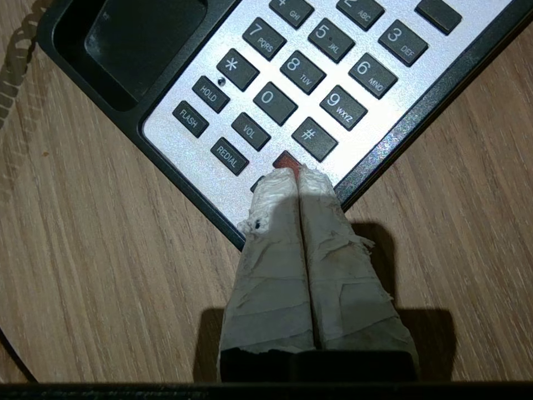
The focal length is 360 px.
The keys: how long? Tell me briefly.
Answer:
close to 15 millimetres
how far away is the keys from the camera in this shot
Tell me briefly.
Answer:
Estimated at 132 millimetres.
